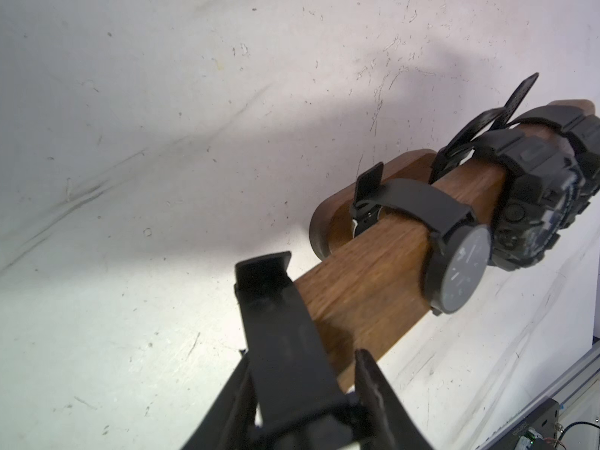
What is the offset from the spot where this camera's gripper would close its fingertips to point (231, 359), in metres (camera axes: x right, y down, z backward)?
(-0.047, 0.031, -0.069)

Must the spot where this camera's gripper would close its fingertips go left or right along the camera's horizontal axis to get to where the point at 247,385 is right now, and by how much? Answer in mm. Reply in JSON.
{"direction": "left", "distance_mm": 19}

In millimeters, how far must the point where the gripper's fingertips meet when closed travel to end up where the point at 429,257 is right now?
63

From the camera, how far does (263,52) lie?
0.153 metres

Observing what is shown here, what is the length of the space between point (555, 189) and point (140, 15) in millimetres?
213

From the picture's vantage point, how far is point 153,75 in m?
0.132

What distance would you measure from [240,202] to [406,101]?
0.507 feet

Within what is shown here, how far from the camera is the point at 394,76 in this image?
0.639ft

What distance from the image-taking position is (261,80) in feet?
0.505

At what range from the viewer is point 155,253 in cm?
14.1

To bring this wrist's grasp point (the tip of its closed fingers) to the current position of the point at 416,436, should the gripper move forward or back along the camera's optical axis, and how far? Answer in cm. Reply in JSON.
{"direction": "back", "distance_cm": 3.6}

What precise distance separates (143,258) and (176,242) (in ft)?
0.058

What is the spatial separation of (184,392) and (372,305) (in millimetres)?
132

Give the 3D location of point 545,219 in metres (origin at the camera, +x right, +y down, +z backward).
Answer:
(0.116, -0.002, -0.115)

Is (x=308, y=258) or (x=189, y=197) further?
(x=308, y=258)

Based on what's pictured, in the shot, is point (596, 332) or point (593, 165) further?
point (596, 332)

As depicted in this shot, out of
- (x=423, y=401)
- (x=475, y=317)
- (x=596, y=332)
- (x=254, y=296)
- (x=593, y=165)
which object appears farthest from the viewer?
(x=596, y=332)

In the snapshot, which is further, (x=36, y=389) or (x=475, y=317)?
(x=475, y=317)

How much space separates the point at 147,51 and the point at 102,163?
0.190ft

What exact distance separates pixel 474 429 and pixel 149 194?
41.1 centimetres

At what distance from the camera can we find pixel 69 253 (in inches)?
4.98

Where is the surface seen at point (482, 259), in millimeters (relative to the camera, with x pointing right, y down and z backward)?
(81, 14, -110)

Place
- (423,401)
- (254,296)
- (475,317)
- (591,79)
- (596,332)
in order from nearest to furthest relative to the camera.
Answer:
(254,296), (423,401), (475,317), (591,79), (596,332)

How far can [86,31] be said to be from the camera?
0.393ft

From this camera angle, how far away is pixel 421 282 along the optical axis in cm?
10.6

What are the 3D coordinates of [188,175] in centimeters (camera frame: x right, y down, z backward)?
(-6.2, -2.6, -14.4)

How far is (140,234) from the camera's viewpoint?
138 millimetres
